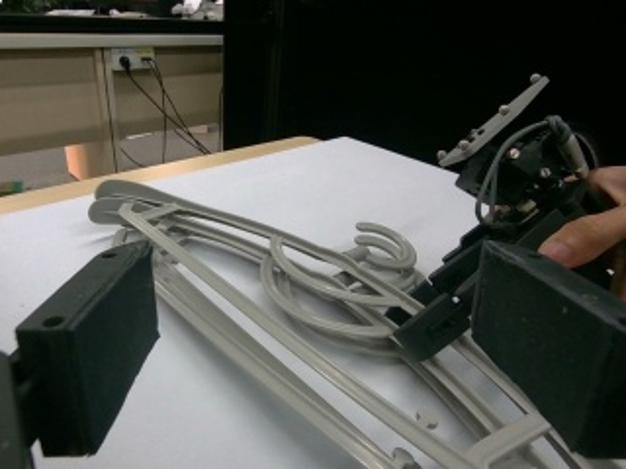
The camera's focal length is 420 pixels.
> Which of the spot at pixel column 57, row 262 and the spot at pixel column 503, row 210 is the camera farther from?
It's the spot at pixel column 57, row 262.
> I'd like to know which is nearer the camera: the spot at pixel column 171, row 208 or the spot at pixel column 216, row 434.
The spot at pixel column 216, row 434 is nearer.
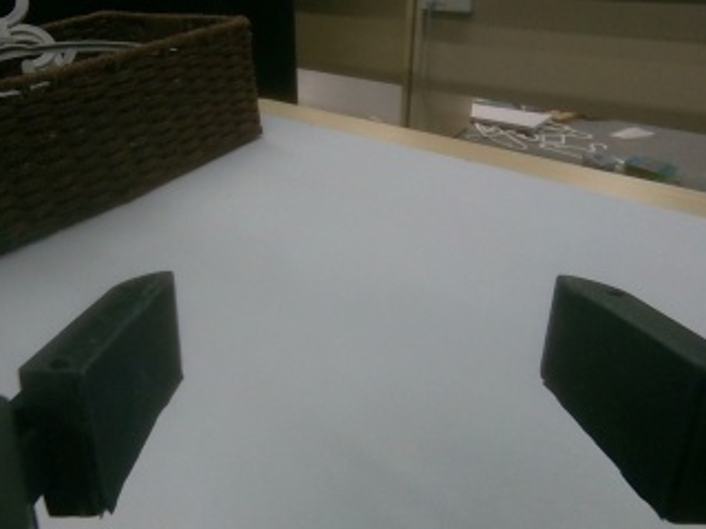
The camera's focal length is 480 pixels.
> Which of the spot at pixel column 193, row 87 and the spot at pixel column 151, row 230 is the camera farther from?
It's the spot at pixel column 193, row 87.
> I'd like to know which is nearer the camera: the spot at pixel column 201, row 91 or the spot at pixel column 404, row 111.
The spot at pixel column 201, row 91 is nearer.
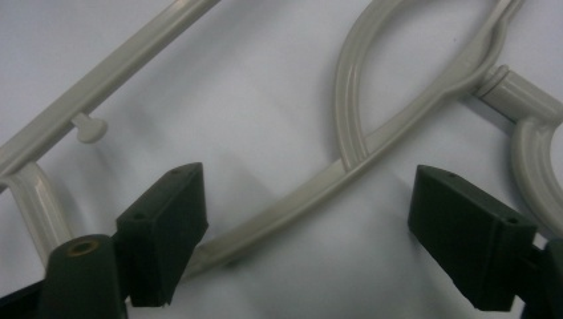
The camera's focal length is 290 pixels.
> Which of the spot at pixel column 215, row 290 and the spot at pixel column 433, row 210 is the camera farther from?
It's the spot at pixel column 215, row 290.
